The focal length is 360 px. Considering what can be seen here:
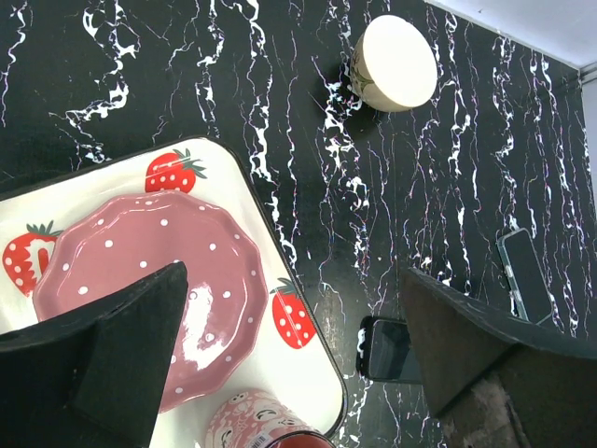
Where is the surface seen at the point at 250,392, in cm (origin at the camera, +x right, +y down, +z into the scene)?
(-4.9, 16.3, 35.7)

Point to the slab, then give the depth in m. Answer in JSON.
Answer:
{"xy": [387, 350], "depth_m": 0.445}

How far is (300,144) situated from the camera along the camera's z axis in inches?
17.34

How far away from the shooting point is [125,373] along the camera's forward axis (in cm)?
9.5

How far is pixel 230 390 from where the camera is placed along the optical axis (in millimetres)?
362

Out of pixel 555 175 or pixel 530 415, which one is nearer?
pixel 530 415

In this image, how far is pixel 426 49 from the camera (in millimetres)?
464

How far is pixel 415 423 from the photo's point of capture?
0.461 m

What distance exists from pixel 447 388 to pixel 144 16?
0.436 m

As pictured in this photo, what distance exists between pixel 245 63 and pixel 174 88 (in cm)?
9.2

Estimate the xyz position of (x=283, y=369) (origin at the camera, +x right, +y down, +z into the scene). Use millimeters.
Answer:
(-18, 152, 390)

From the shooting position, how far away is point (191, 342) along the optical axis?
344 mm

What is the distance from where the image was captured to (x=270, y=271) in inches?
15.48

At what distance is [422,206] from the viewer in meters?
0.514

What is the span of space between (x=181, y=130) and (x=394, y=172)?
282 millimetres

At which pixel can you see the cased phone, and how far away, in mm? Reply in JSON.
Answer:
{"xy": [524, 275], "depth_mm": 592}

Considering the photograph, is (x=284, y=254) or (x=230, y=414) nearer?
(x=230, y=414)

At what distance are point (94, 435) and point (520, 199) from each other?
690 millimetres

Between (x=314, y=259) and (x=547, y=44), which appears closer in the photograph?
(x=314, y=259)
